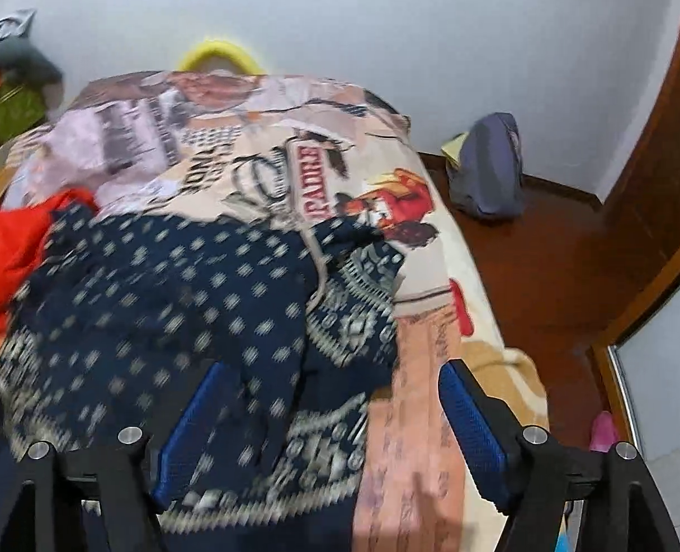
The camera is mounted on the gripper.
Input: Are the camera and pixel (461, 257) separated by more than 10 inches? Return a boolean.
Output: True
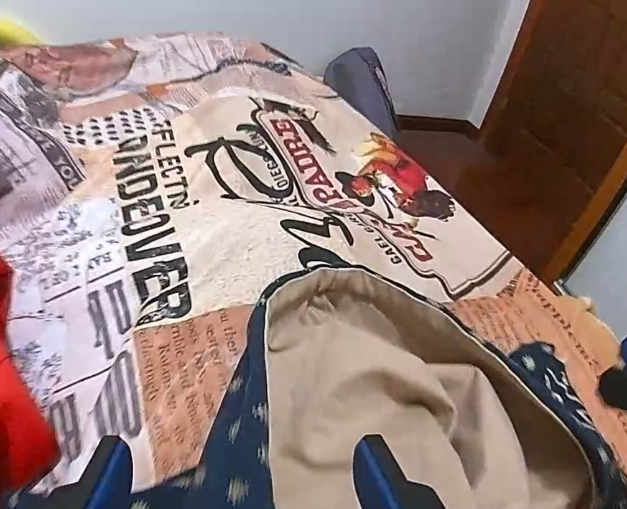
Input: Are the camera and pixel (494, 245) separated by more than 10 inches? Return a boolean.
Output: True
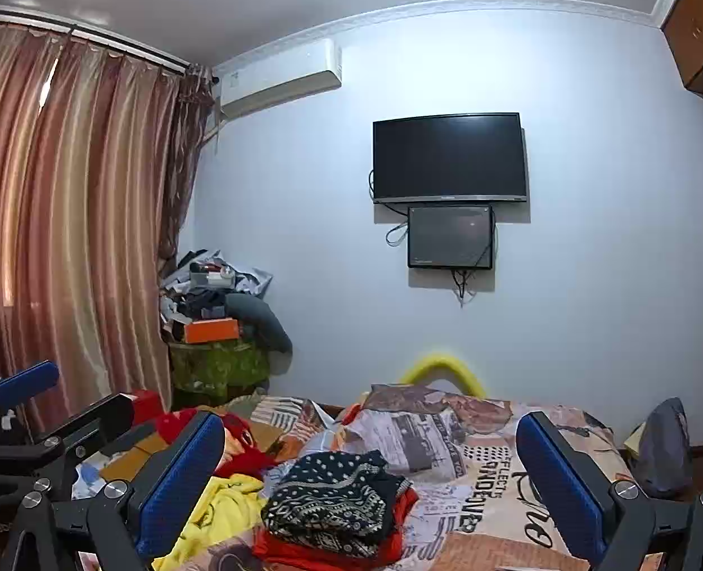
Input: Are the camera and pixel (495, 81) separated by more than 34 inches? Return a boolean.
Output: True
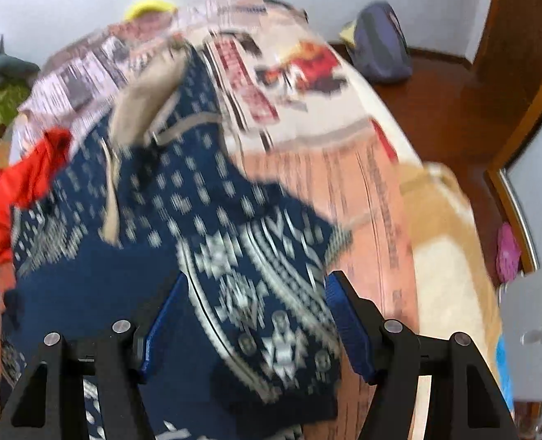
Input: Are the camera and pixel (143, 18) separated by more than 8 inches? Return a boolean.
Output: True
